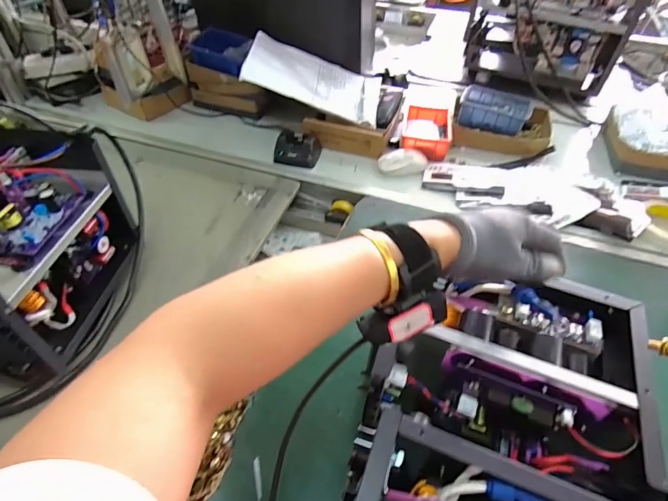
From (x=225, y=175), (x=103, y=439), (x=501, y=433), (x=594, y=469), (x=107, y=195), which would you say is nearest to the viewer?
(x=103, y=439)

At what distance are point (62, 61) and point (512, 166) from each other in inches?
39.83

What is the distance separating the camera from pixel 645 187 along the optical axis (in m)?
0.766

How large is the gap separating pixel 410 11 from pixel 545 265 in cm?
151.3

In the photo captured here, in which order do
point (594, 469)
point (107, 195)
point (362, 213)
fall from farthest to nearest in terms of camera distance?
1. point (362, 213)
2. point (107, 195)
3. point (594, 469)

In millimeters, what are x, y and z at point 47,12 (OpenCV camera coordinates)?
(-690, -574, 972)

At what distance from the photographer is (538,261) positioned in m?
0.328

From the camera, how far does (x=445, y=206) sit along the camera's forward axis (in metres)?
0.722

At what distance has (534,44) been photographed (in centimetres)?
100.4

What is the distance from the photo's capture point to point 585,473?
0.339 m

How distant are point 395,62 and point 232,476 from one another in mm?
1260

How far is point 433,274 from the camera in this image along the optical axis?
0.288 metres

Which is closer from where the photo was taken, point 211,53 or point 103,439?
point 103,439

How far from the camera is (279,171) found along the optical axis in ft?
2.590

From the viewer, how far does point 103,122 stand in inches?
37.77

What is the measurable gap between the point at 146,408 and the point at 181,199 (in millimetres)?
561

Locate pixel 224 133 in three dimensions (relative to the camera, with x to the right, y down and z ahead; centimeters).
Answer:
(-23.9, -25.4, 88.0)

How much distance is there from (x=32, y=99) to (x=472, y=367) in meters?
1.098

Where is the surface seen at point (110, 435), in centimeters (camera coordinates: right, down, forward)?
(-9.8, 8.2, 17.8)

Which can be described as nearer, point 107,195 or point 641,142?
point 107,195

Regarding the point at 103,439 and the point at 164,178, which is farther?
the point at 164,178

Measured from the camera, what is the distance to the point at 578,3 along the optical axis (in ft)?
3.060

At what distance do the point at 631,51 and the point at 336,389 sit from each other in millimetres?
1576
